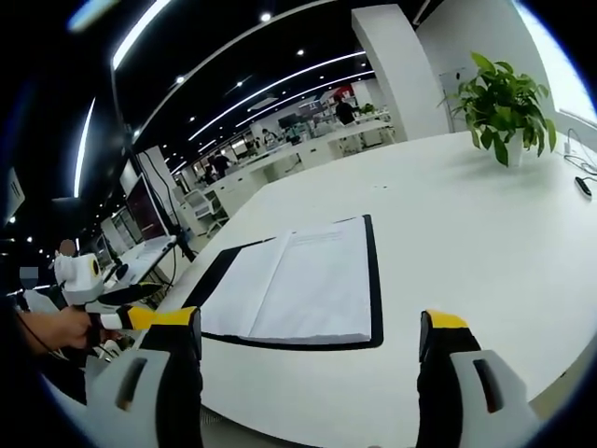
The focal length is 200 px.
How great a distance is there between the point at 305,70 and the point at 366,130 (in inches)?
131.88

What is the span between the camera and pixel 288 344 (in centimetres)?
24.8

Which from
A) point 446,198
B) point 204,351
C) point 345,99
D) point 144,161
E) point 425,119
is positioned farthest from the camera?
point 345,99

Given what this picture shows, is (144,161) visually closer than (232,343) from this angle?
No

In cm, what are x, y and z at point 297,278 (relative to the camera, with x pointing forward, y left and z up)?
(35.3, 1.7, -9.2)

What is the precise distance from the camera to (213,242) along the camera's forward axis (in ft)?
2.451

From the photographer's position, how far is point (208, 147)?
5215 millimetres

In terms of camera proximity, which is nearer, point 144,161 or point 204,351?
point 204,351

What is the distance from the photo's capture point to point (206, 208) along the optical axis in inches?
118.36

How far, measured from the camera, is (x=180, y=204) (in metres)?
3.181

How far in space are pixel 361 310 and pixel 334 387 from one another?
0.110 m

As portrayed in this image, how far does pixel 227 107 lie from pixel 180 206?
10.196 ft

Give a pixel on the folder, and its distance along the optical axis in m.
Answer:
(298, 281), 0.344 m

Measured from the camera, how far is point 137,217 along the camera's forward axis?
0.597m

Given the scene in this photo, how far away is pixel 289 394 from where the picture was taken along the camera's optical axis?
178 mm

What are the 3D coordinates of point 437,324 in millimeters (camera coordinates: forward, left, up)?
(72, -63, -47)

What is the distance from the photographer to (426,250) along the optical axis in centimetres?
28.9

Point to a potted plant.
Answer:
(504, 104)

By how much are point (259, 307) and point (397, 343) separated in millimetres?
234
